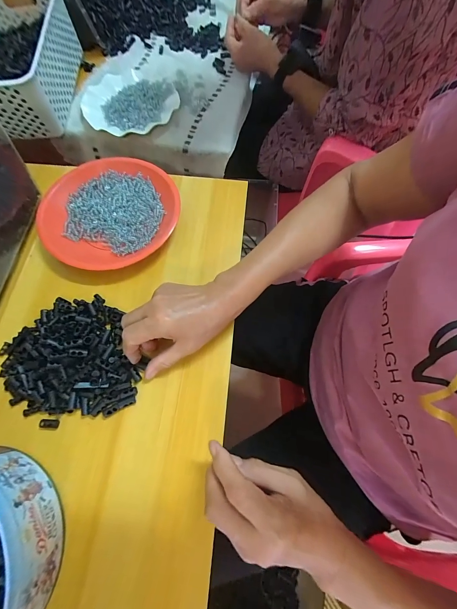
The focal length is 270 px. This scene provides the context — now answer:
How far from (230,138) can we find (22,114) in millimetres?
371

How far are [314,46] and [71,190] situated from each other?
626 mm

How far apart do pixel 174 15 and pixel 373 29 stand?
1.868ft

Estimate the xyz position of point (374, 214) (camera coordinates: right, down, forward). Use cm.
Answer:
(17.0, -10.5, 31.5)

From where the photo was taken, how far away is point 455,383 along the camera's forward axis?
17.2 centimetres

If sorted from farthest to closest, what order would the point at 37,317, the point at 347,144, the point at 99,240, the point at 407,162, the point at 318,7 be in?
1. the point at 318,7
2. the point at 347,144
3. the point at 99,240
4. the point at 37,317
5. the point at 407,162

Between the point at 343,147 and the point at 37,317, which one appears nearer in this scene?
the point at 37,317

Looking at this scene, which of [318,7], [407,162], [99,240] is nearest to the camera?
[407,162]

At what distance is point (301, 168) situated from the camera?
614mm

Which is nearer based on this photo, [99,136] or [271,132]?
[99,136]

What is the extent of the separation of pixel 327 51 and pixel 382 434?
642 millimetres

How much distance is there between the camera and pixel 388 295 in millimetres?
235

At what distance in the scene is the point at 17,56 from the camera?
1.708ft

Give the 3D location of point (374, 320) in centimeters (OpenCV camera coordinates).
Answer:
(14.1, 1.6, 26.2)

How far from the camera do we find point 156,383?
1.093 ft

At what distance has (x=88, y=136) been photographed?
0.53m

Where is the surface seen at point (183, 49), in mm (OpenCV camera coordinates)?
(-104, -594, 626)

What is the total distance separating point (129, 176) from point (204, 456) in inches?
16.29

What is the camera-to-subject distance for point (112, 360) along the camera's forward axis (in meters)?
0.33

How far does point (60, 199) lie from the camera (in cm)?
40.7

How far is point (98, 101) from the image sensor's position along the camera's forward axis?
1.809 feet

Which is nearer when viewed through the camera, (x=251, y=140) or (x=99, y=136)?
(x=99, y=136)

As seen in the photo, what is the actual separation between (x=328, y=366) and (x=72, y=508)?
338 millimetres
